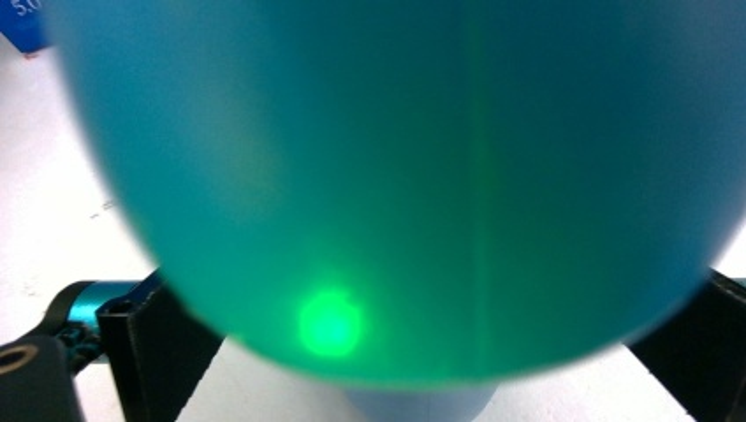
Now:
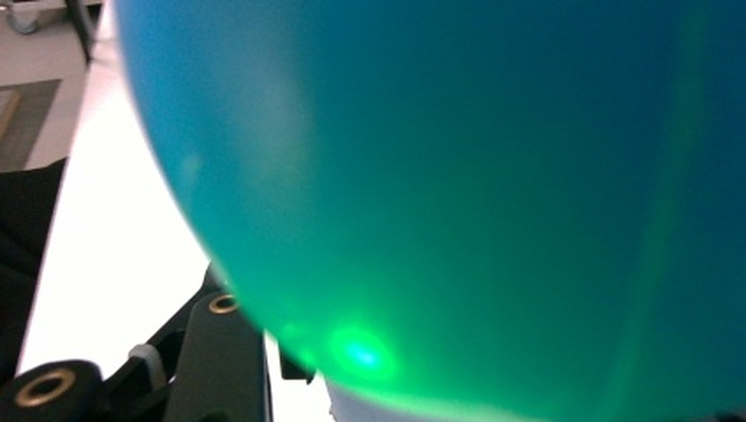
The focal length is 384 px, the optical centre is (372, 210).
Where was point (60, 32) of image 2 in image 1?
out of view
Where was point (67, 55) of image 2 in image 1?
out of view
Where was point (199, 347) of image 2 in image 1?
on the gripper
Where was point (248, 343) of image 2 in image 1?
on the gripper
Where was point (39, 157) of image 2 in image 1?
out of view
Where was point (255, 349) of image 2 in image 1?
on the gripper
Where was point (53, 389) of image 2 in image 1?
on the gripper
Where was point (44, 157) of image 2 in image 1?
out of view
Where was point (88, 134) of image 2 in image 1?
out of view
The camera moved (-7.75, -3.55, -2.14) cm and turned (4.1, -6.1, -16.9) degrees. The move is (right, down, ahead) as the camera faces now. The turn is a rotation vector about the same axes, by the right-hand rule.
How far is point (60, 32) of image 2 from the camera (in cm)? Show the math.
Match in image 1: out of view, so can't triangulate
Depth ~ 176.5 cm
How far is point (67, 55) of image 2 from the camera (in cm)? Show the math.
Match in image 1: out of view, so can't triangulate
Depth ~ 164.5 cm
